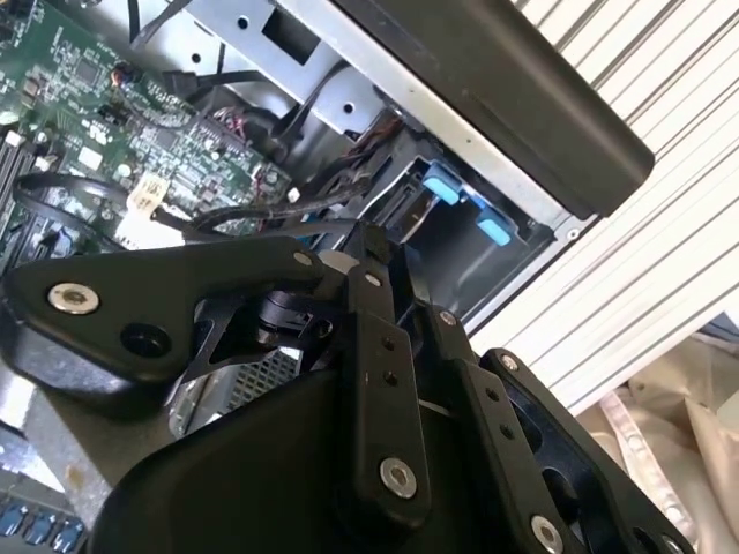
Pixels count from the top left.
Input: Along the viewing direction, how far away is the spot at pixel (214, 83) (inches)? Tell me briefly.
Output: Close to 10.8 inches.
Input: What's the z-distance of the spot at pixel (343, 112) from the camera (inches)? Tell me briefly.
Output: About 9.1 inches from the camera.
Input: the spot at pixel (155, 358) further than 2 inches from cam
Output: Yep
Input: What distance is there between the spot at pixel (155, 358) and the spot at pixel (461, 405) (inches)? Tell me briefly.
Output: I'd say 2.2 inches.
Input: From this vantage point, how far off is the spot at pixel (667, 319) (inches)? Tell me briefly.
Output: The camera is 16.6 inches from the spot at pixel (667, 319).
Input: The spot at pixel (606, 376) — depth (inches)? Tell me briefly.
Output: Its depth is about 18.0 inches.
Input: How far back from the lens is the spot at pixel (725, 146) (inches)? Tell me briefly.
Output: That's 13.3 inches.
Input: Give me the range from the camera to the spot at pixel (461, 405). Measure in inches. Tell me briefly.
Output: Roughly 3.5 inches from the viewpoint.
